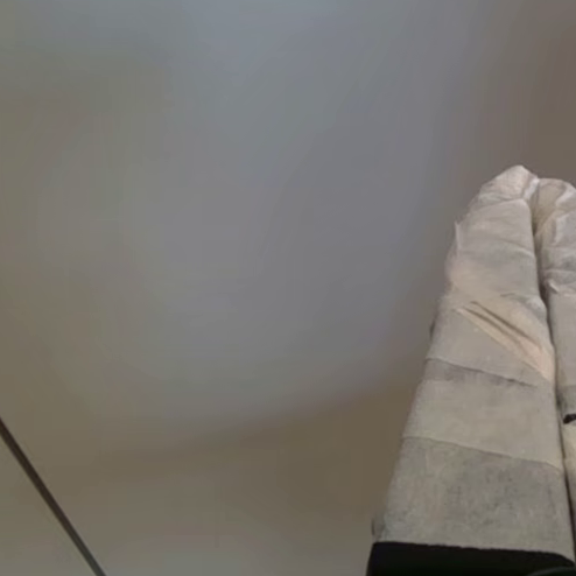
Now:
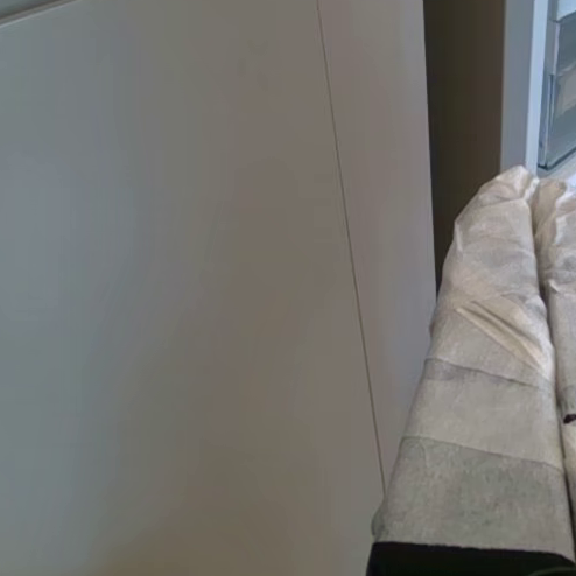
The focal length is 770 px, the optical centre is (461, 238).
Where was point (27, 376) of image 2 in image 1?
[520, 143]
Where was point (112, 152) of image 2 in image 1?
out of view
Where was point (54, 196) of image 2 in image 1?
out of view
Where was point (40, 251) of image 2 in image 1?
[563, 53]
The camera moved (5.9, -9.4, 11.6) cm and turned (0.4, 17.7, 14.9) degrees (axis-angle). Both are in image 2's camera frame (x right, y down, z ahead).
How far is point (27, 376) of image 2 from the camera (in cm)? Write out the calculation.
Same point in image 1: (520, 143)
Lens distortion: small
Without the rotation = (520, 143) rotated by (-0.4, -17.7, -14.9) degrees = (255, 165)
Disparity in x = 255 - 27 = 228 px
Pixels from centre = 255 - 461 = -206 px
Depth = (focal length * move right - pixels from centre * move ahead) / disparity = (770 * 5.9 - (-206) * 11.6) / 228 = (4543 - (-2389.6)) / 228 = 6932.6 / 228 = 30.4 cm
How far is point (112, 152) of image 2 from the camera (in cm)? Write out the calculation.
Same point in image 1: out of view, so can't triangulate
Estimated depth ≈ 28.9 cm
